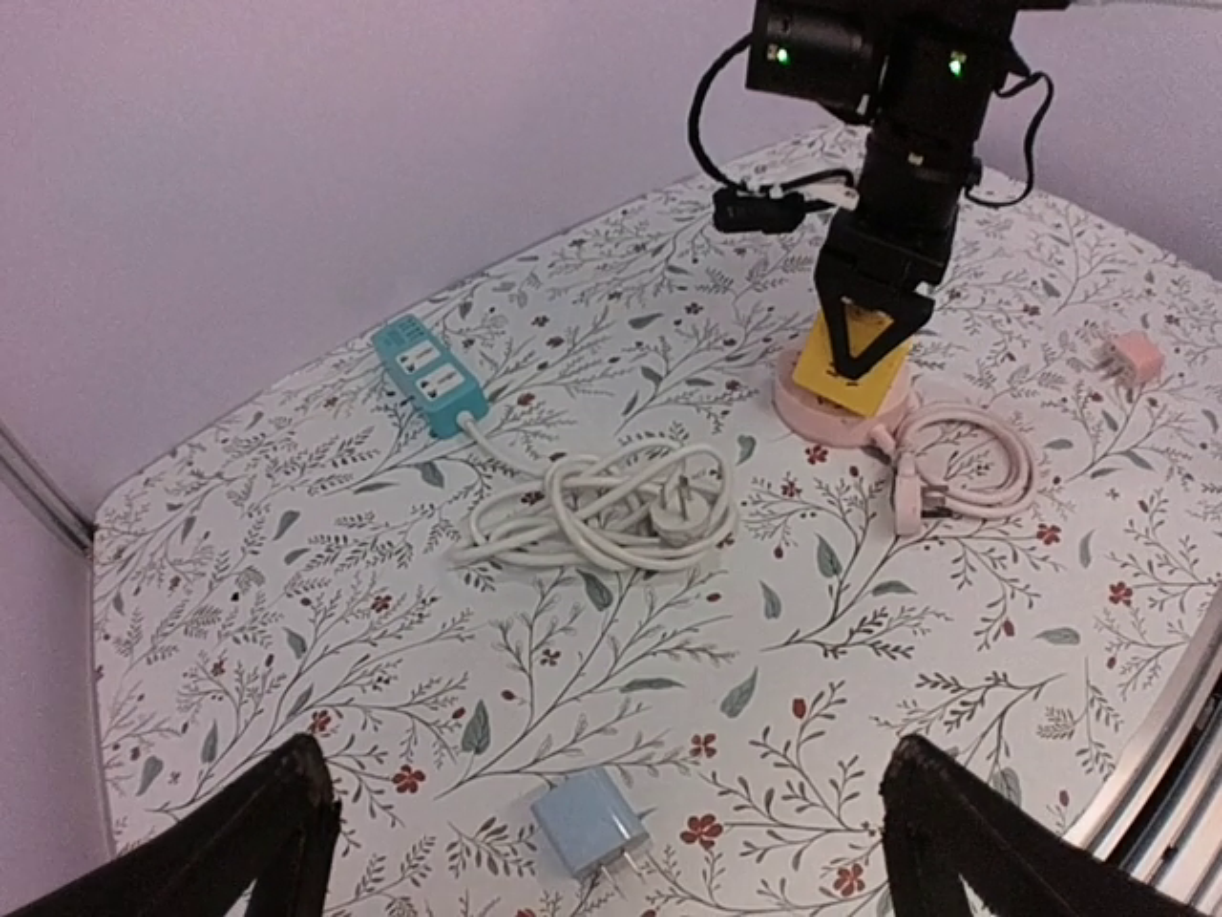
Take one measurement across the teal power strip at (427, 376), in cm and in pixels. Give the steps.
True size ≈ 5.3 cm
Endpoints: (405, 393), (455, 355)
Size in pixels = √((455 - 405)² + (393 - 355)²) = 63 px
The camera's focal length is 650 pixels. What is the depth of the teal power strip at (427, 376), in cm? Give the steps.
Distance = focal length × true size / size in pixels = 650 × 5.3 / 63 = 54.7 cm
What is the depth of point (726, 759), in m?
0.30
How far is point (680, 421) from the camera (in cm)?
47.5
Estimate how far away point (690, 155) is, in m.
0.75
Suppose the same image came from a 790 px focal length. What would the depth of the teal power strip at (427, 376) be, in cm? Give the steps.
Distance = focal length × true size / size in pixels = 790 × 5.3 / 63 = 66.5 cm
